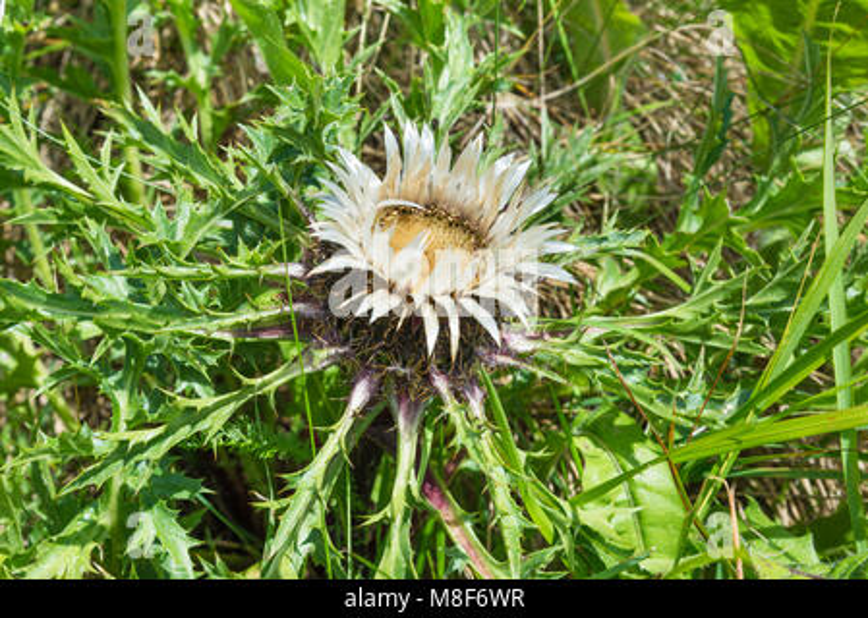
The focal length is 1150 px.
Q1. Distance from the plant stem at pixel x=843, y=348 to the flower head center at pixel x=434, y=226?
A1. 15 centimetres

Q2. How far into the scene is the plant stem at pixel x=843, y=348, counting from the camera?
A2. 39 centimetres

